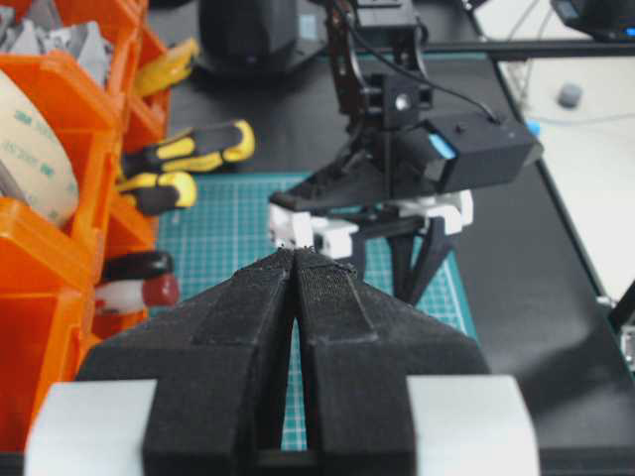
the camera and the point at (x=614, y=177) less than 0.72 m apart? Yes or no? no
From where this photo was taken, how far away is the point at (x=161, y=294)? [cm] Estimated at 35.2 cm.
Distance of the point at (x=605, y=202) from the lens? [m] Depth: 1.615 m.
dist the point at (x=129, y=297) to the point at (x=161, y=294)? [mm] 19 mm or so.
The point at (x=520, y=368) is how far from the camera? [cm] It's roughly 51.4 cm from the lens.
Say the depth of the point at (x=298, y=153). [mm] Looks like 679 mm.
